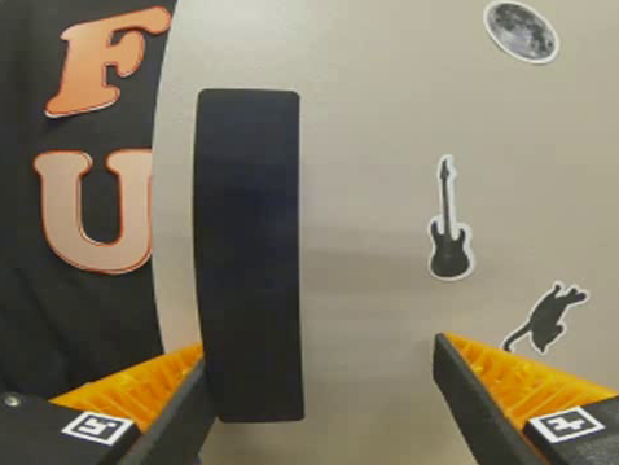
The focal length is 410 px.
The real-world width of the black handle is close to 32 mm.
